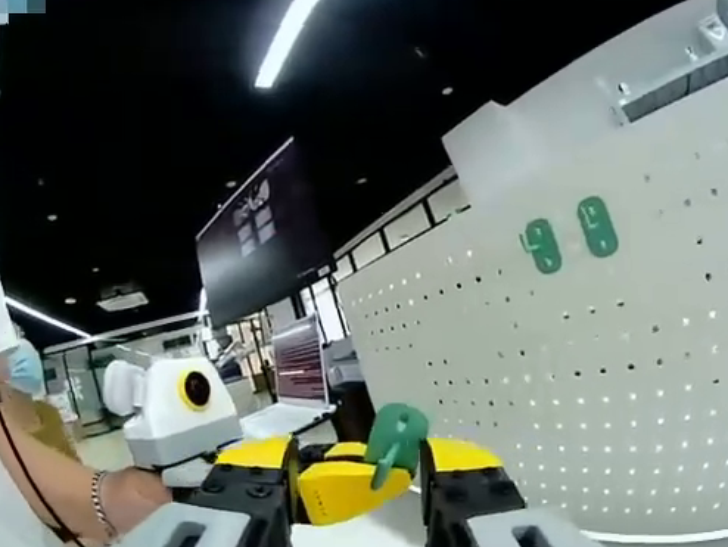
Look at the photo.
Prompt: Need the camera-distance difference: the spot at <245, 67> minus the spot at <532, 183>.
Response: I'd say 1.54 m.

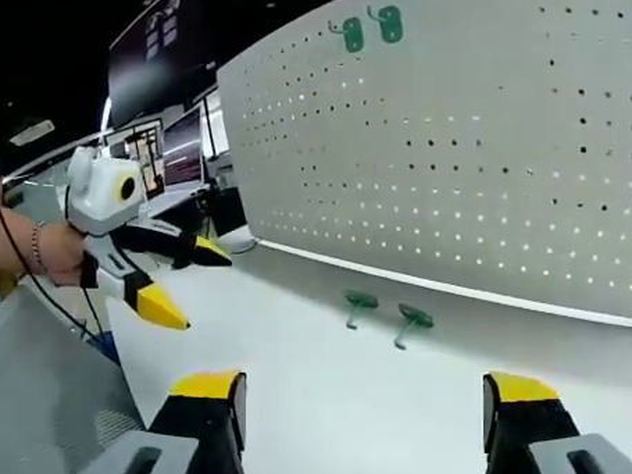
Prompt: Need the camera-distance difference: the spot at <322, 428> minus the spot at <293, 469>.
Response: I'd say 0.03 m.

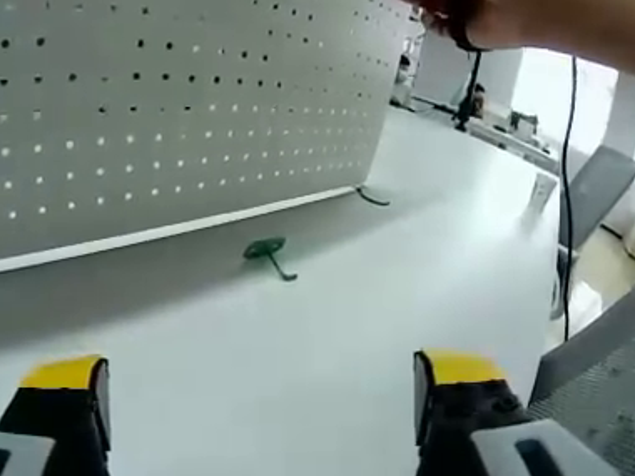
Prompt: Need the camera-distance difference: the spot at <405, 349> minus the spot at <69, 131>.
Response: I'd say 0.08 m.

